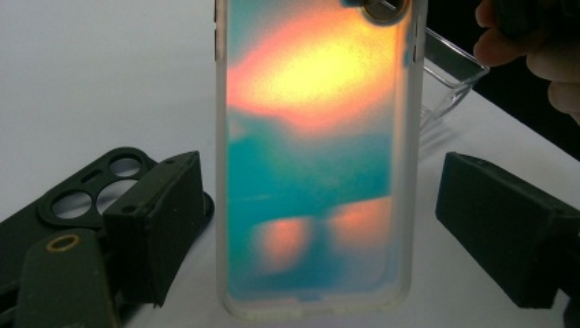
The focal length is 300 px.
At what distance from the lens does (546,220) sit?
6.6 cm

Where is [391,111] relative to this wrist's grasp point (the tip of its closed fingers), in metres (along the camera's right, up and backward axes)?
(0.021, 0.018, 0.021)

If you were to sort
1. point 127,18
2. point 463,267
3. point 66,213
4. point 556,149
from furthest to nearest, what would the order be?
point 556,149
point 127,18
point 463,267
point 66,213

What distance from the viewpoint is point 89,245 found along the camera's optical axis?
0.201 feet

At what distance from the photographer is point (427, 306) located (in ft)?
0.61

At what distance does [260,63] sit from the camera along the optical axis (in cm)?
9.2

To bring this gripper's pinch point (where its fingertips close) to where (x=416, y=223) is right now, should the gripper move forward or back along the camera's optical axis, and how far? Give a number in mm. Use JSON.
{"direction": "forward", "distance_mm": 119}

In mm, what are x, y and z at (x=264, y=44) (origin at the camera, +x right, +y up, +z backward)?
(-8, 38, -93)

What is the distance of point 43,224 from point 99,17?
0.24 meters

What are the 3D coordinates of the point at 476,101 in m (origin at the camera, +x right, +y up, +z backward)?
(0.257, 0.086, -0.406)

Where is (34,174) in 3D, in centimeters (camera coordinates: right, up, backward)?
(-15.0, -0.6, -17.3)

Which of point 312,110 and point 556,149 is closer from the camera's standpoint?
point 312,110

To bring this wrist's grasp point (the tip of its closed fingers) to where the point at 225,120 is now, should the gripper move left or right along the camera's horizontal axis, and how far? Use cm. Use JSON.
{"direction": "left", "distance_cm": 2.9}

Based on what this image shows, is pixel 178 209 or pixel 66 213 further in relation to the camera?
pixel 66 213

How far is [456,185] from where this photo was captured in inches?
3.61

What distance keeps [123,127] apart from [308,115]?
0.18 metres

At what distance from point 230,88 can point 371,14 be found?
58 mm

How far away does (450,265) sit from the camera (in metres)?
0.21

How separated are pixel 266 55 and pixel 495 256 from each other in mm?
87

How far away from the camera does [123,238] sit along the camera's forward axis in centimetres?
6.4

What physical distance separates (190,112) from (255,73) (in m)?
0.17

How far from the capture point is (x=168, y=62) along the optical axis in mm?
280

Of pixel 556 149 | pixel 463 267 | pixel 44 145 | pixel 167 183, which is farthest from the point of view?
pixel 556 149

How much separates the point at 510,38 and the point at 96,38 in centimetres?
32.4

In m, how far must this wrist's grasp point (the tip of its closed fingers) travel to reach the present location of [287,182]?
0.02

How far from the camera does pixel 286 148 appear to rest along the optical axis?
0.322 ft

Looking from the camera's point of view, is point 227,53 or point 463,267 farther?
point 463,267
